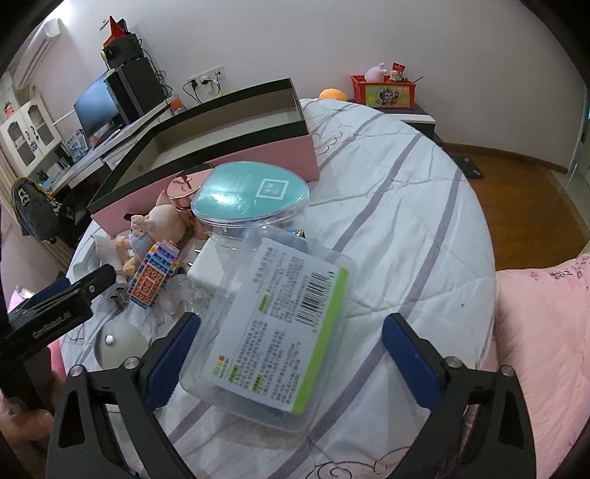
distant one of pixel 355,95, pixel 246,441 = pixel 355,95
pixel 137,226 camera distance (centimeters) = 17.3
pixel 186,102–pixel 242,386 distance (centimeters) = 161.7
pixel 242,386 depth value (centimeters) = 7.8
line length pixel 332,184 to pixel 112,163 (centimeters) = 133.9
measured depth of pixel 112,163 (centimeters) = 91.4
